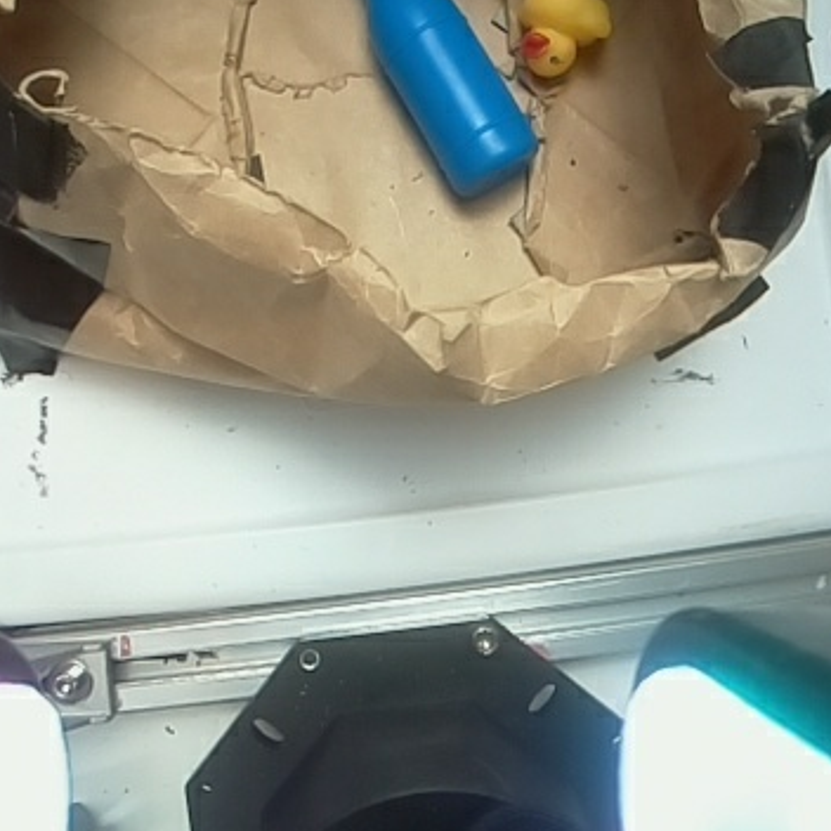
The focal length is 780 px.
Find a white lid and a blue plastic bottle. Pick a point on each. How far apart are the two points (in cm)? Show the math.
White lid: at (376, 494), depth: about 28.5 cm
Blue plastic bottle: at (428, 48), depth: about 27.1 cm
Offset across the image: about 15.9 cm
Depth offset = 28.5 - 27.1 = 1.4 cm
Straight-line distance = sqrt(offset across the image^2 + depth offset^2) = sqrt(15.9^2 + 1.4^2) = 16.0 cm
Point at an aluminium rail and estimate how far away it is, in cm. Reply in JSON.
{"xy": [589, 622], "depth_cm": 28.1}
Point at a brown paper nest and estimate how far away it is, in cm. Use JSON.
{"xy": [376, 315], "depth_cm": 18.3}
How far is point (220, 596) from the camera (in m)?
0.28
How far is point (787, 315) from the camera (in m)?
0.29
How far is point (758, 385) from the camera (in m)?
0.28
